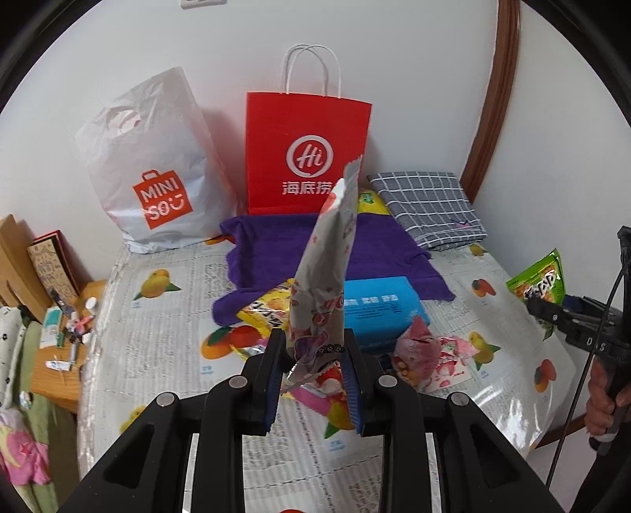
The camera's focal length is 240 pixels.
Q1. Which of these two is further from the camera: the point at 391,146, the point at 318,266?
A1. point at 391,146

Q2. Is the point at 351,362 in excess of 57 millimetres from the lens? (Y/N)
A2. Y

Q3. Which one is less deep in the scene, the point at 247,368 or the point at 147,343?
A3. point at 247,368

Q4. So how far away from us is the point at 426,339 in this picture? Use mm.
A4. 237

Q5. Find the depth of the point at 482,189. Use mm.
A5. 624

